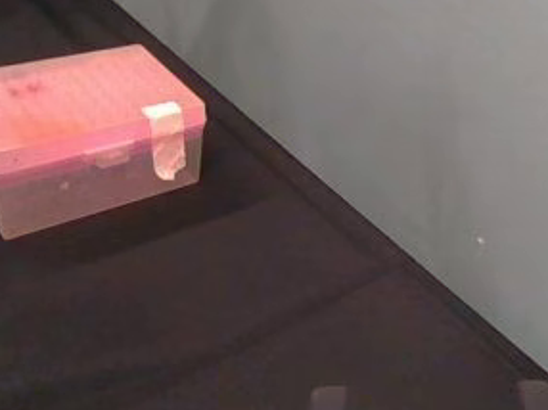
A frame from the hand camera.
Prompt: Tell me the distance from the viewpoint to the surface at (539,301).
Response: The depth is 838 mm.

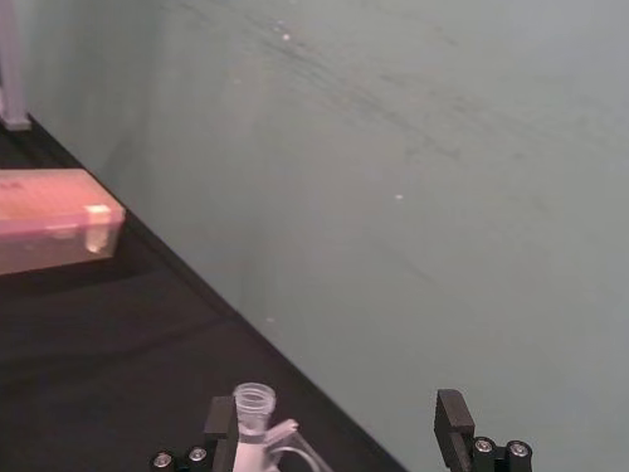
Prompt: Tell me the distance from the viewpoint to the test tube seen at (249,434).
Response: The depth is 229 mm.

